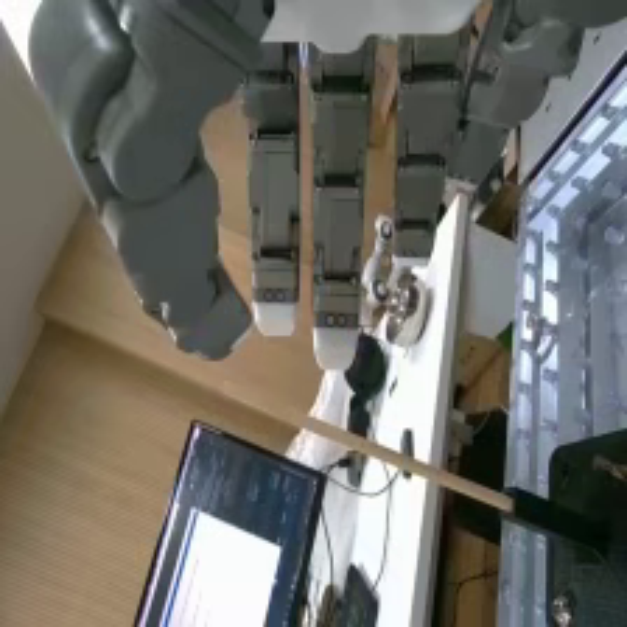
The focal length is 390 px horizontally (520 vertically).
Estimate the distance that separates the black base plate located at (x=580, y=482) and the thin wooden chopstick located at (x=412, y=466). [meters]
0.09 m.
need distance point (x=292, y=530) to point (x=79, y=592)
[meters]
2.03 m.
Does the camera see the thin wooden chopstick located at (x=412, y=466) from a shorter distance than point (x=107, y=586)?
Yes.
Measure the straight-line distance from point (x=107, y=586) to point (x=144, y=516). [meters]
0.32 m.
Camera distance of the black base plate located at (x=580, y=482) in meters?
0.19 m.
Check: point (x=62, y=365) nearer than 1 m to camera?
No.
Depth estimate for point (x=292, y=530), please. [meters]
0.82 m.
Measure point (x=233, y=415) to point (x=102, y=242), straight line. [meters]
1.27 m.
